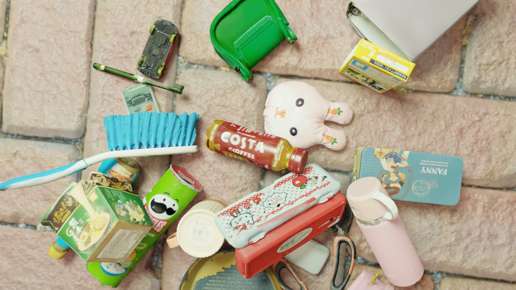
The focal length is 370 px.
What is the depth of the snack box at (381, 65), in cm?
59.9
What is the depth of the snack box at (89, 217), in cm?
58.2
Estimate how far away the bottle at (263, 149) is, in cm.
62.7
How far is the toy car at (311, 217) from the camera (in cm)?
65.5
